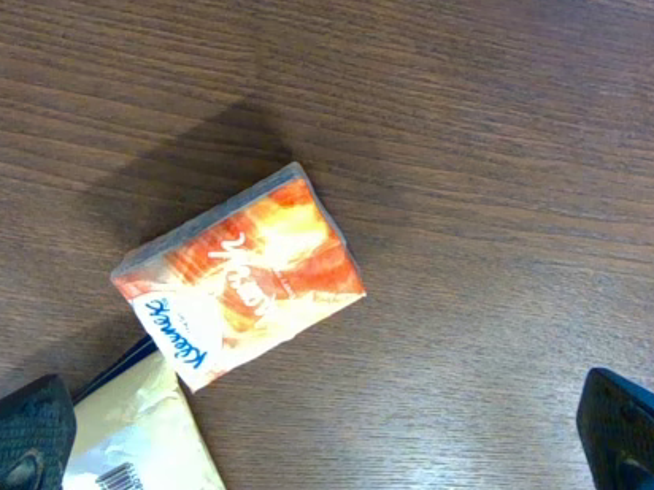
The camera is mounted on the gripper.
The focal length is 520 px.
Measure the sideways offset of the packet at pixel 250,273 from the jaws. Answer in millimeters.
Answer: Best guess: 26 mm left.
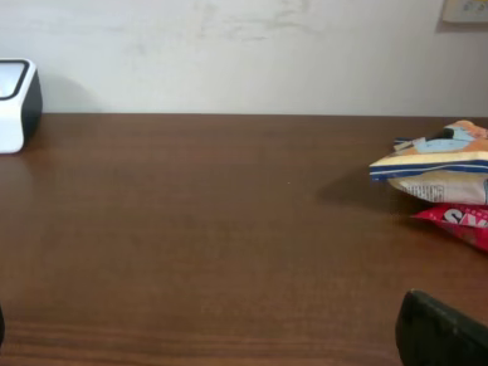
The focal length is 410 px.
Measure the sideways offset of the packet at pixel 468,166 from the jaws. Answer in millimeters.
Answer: Best guess: 197 mm right.
